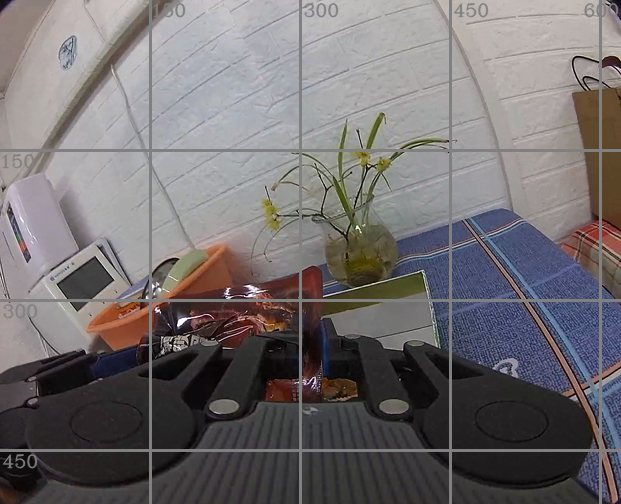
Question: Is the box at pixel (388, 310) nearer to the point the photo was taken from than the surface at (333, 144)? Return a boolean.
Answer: True

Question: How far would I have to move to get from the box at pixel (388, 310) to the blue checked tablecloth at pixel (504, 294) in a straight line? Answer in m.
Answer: 0.137

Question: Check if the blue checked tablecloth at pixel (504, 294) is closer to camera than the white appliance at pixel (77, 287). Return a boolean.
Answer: True

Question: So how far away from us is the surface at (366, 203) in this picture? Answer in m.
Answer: 0.391

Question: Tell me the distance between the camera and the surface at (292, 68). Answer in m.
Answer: 0.434

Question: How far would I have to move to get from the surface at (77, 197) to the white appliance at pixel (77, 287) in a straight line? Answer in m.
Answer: 0.295

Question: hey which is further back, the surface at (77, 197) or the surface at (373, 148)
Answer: surface at (77, 197)

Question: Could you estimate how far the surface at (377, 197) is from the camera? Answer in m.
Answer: 0.502

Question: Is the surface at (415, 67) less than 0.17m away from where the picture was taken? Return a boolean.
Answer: False

